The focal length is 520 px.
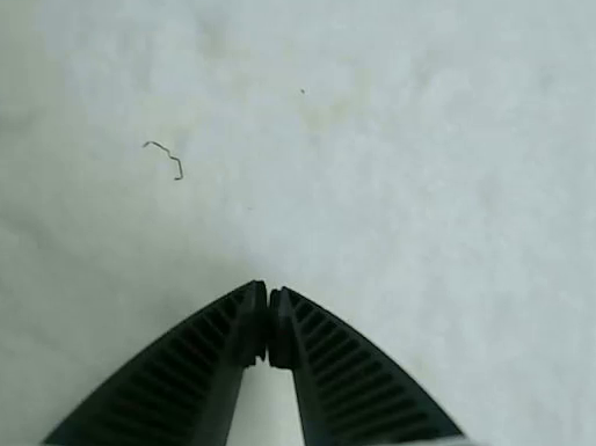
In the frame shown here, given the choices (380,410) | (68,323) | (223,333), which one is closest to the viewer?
(380,410)

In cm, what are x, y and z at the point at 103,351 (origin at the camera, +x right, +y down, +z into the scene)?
(-5.0, 3.3, 13.3)

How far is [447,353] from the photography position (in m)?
0.136

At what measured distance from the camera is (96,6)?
145 millimetres

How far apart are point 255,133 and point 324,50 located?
0.100 ft

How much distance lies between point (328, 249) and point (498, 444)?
0.066m

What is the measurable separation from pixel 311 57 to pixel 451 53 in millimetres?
39

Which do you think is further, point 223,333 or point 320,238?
point 320,238

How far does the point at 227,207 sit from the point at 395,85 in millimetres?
57

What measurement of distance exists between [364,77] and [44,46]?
0.087 meters

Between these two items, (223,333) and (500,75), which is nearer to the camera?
(223,333)

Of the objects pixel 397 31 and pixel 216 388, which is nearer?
pixel 216 388

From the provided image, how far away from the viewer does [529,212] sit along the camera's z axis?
0.465 ft

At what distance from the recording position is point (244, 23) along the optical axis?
146 mm

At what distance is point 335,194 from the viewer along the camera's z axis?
0.141 m

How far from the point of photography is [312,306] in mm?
119

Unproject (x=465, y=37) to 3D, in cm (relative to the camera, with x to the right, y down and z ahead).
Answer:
(4.7, -5.2, 14.9)

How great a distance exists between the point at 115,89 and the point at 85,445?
0.095m

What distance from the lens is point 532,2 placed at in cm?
15.1

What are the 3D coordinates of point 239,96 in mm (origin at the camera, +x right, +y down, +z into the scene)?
(-16, -34, 143)

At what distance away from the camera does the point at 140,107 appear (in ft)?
0.465

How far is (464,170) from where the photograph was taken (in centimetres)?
14.3

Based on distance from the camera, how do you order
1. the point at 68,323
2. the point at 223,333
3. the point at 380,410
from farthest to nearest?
the point at 68,323
the point at 223,333
the point at 380,410
